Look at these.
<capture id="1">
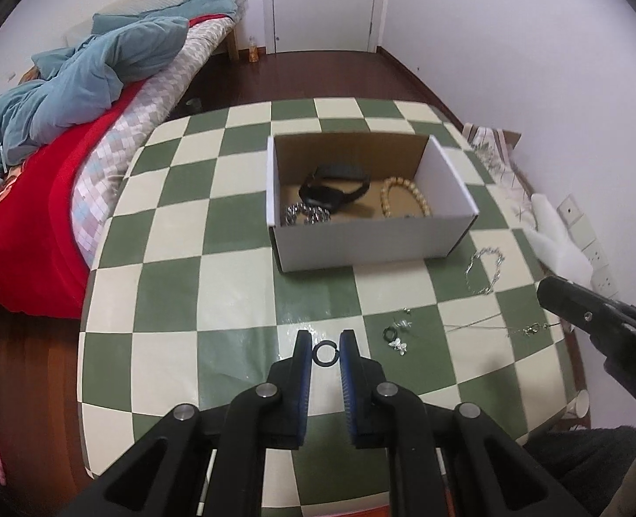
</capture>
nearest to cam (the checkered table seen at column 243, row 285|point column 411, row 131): The checkered table seen at column 243, row 285
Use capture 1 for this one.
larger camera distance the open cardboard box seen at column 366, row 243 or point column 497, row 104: Point column 497, row 104
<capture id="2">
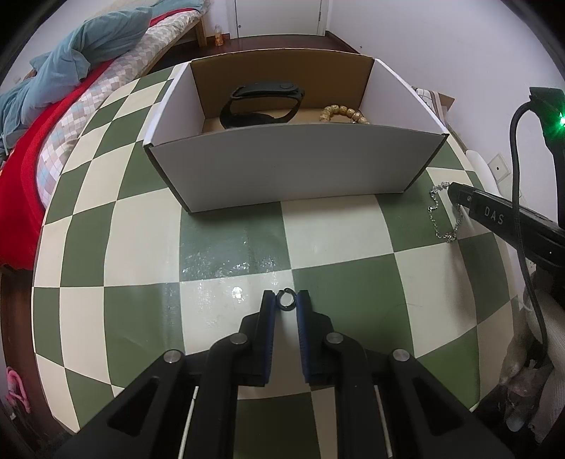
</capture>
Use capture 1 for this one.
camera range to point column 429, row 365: 8.3 inches
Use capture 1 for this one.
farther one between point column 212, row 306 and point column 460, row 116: Point column 460, row 116
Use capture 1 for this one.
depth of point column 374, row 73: 60.8 inches
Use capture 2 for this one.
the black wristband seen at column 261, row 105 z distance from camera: 7.4 inches
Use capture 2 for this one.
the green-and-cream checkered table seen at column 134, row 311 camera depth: 4.8 inches
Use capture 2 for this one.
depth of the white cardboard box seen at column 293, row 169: 4.9 inches
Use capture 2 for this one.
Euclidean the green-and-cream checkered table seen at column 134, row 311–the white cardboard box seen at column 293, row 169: 5.8 inches
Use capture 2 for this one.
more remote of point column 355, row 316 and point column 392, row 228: Point column 392, row 228
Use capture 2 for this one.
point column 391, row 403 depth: 2.1 inches
